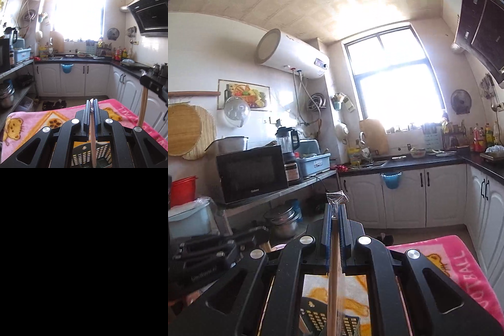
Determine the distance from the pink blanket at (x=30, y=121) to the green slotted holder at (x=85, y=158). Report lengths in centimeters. 38.3 cm or so.
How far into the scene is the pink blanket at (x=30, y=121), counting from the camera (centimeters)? 44.7 cm.
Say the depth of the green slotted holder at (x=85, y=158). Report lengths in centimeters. Roughly 23.8 cm from the viewpoint.
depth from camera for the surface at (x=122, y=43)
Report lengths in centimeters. Roughly 187.5 cm from the viewpoint.
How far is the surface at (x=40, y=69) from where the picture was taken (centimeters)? Close to 137.8 cm.
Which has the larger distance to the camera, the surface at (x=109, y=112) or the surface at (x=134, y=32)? Probably the surface at (x=134, y=32).
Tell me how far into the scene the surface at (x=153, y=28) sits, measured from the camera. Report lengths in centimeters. Somewhere near 87.5 cm.
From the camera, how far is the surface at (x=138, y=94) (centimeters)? Maybe 82.5 cm.
